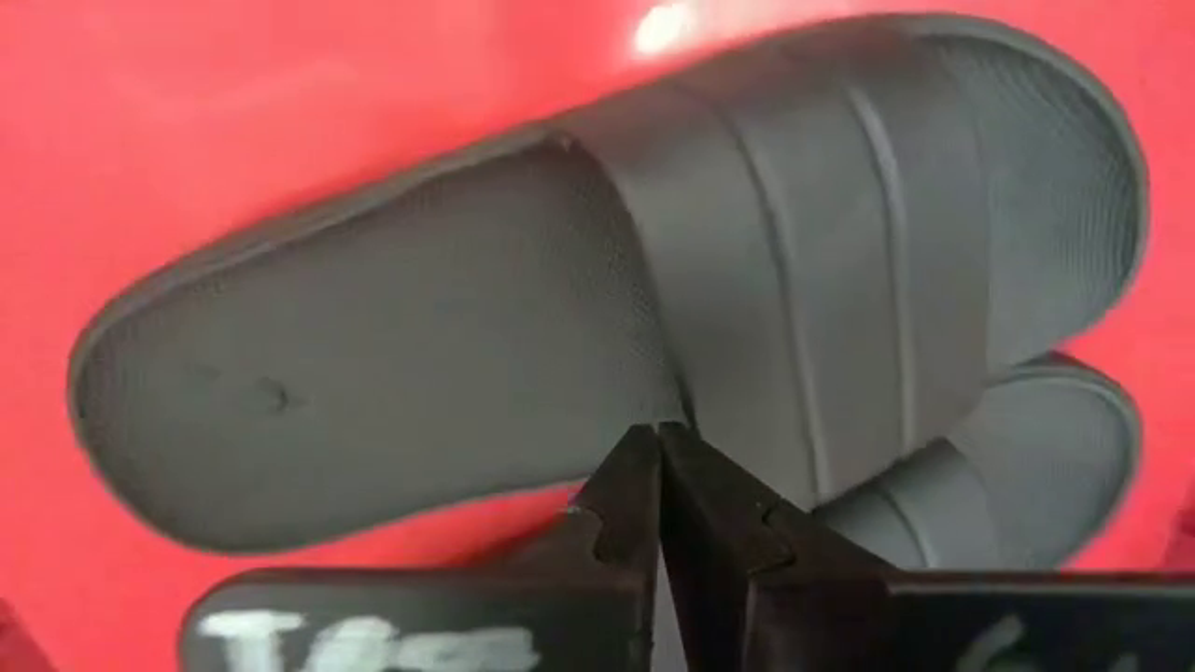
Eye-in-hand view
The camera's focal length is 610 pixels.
I'm curious how wide the wide strap at (790, 159) is. Measure in m. Answer in JSON. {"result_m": 0.075}
What's the distance from my viewpoint to the wide strap at (790, 159), in m? Answer in JSON. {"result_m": 0.116}
What is the Euclidean distance between the wide strap at (790, 159) and the black slide at (757, 252), in m? Answer in JSON. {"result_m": 0.019}
What is the distance between the camera and the black slide at (757, 252), in m? Answer in JSON. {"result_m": 0.120}
